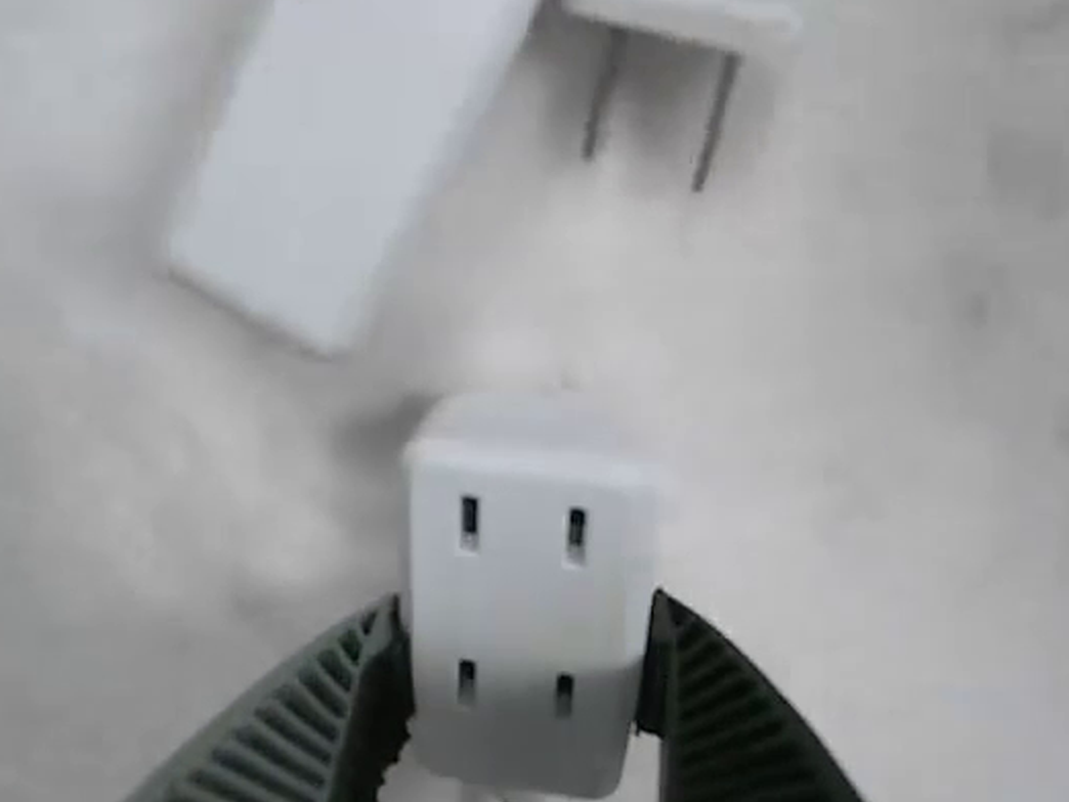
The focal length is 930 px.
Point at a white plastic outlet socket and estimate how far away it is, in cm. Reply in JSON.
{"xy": [527, 551], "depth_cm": 10.1}
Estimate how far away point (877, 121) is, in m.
0.10
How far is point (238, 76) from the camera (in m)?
0.09
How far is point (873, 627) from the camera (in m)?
0.12
